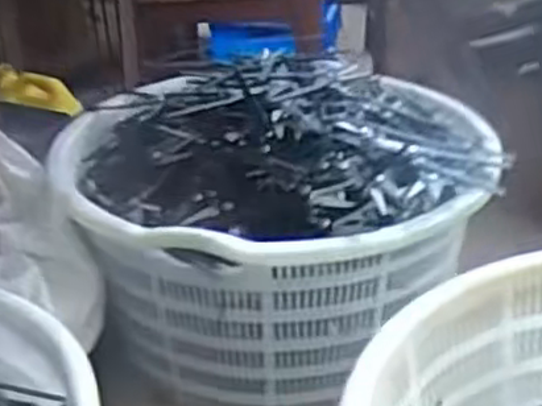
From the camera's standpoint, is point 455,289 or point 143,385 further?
point 143,385

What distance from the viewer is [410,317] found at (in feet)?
2.92

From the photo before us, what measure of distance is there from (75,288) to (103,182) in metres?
0.25

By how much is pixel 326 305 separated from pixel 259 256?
0.432 feet

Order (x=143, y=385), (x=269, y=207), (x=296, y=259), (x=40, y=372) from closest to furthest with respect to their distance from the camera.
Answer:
(x=40, y=372), (x=296, y=259), (x=269, y=207), (x=143, y=385)

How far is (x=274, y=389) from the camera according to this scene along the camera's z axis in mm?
1186

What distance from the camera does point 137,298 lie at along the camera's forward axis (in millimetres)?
1189

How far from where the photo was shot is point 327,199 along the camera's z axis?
1097 millimetres

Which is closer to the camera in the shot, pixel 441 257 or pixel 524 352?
pixel 524 352

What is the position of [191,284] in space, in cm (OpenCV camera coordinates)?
(-10.0, 10.2, 110.9)

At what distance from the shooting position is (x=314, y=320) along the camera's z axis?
1120mm

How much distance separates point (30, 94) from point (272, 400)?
3.152 feet

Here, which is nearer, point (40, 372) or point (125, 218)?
point (40, 372)

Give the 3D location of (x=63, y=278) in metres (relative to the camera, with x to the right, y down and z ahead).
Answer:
(-0.272, 0.100, 1.155)

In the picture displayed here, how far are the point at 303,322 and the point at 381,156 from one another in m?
0.24

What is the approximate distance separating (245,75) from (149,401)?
50.4cm

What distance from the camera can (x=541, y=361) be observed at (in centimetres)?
99.8

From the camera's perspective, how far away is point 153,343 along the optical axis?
122.6 centimetres

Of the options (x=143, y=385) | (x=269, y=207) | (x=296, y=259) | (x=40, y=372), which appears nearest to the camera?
(x=40, y=372)

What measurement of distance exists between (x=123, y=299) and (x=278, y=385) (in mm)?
243

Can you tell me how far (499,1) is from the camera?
208.7 centimetres

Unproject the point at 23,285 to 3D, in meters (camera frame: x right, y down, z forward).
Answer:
(-0.317, 0.105, 1.121)

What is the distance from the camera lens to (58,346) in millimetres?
908
